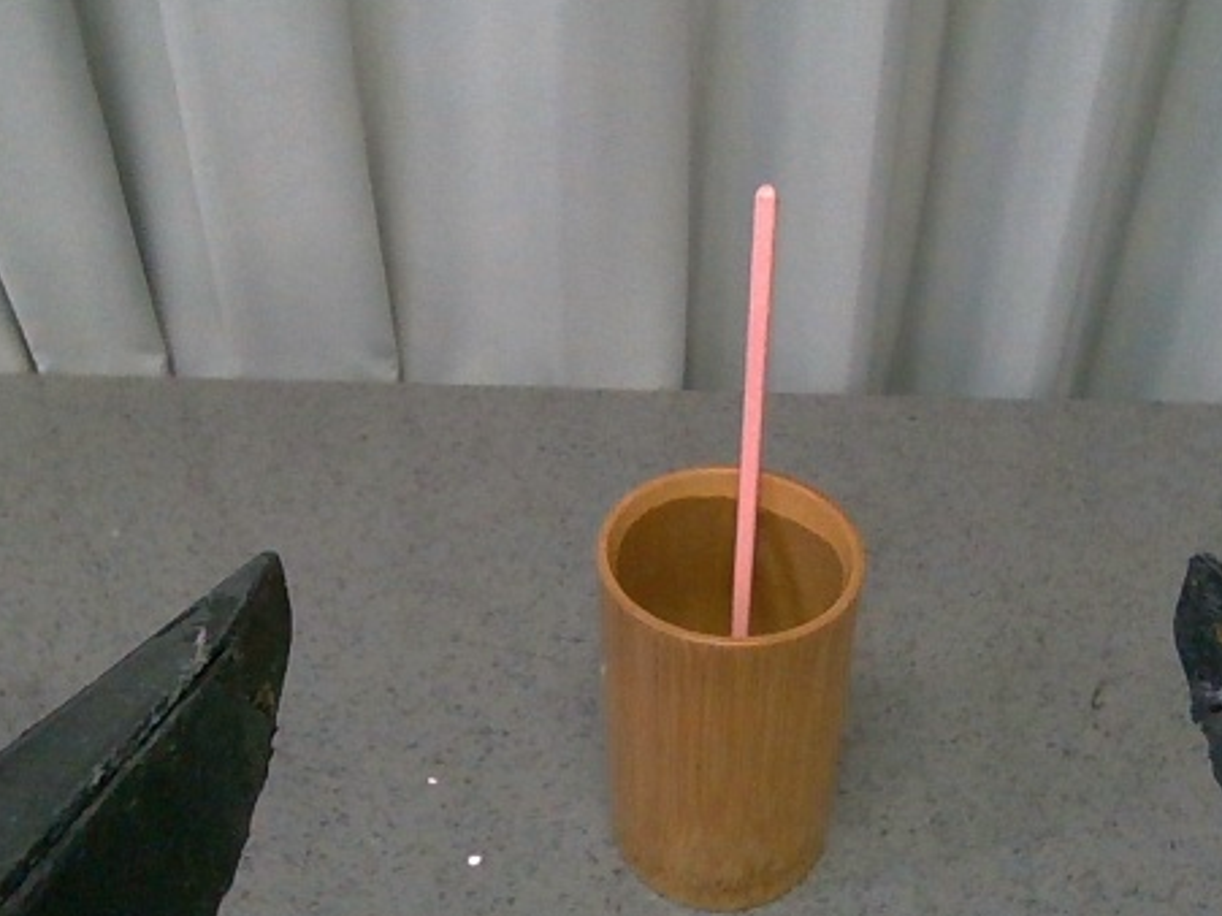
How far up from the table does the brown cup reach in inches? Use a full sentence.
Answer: The brown cup stands 5.0 inches high.
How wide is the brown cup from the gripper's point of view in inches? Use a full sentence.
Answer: The physical width of the brown cup comes out to 2.9 inches.
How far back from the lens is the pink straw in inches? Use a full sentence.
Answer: The pink straw is at a depth of 14.0 inches.
